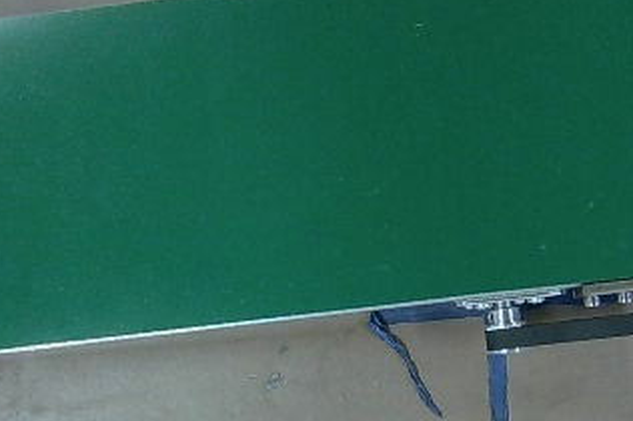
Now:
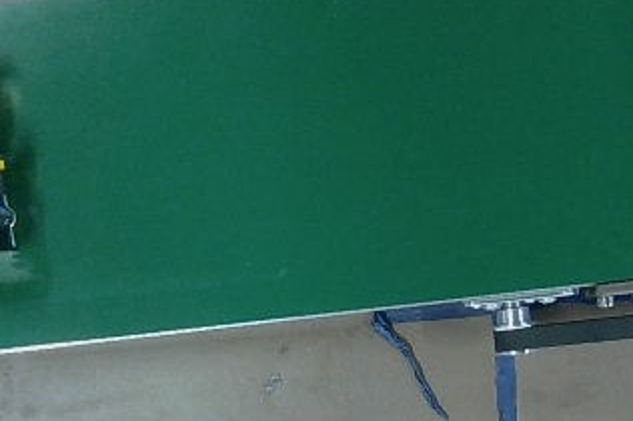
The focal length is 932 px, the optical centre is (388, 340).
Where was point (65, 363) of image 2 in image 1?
[72, 364]
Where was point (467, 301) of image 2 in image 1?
[460, 301]
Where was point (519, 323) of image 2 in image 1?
[510, 323]
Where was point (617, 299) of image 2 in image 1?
[603, 299]
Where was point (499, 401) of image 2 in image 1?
[492, 400]
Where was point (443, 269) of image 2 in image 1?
[436, 270]
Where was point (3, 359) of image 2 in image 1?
[12, 360]
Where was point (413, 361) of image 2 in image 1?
[408, 361]
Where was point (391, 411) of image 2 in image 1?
[387, 410]
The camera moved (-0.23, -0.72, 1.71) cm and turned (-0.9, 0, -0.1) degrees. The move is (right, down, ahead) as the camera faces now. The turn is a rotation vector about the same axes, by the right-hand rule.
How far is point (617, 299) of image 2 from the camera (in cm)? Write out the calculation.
Match in image 1: (603, 299)
Lens distortion: small
Corrected for the turn = (603, 299) rotated by (0.9, 0, 0.1) degrees = (603, 285)
Shift in x = 603 - 617 = -14 px
Pixels from centre = 603 - 388 = 215 px
Depth = (focal length * move right - pixels from centre * move ahead) / shift = (932 * (-0.23) - 215 * 1.71) / (-14) = (-214.36 - 367.65) / (-14) = -582.01 / (-14) = 41.6 cm
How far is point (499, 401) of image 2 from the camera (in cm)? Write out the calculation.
Match in image 1: (492, 400)
Lens distortion: small
Corrected for the turn = (492, 400) rotated by (0.9, 0, 0.1) degrees = (492, 385)
Shift in y = 385 - 401 = -16 px
Pixels from centre = 385 - 340 = 45 px
Depth = (focal length * move down - pixels from centre * move ahead) / shift = (932 * (-0.72) - 45 * 1.71) / (-16) = (-671.04 - 76.95) / (-16) = -747.99 / (-16) = 46.7 cm
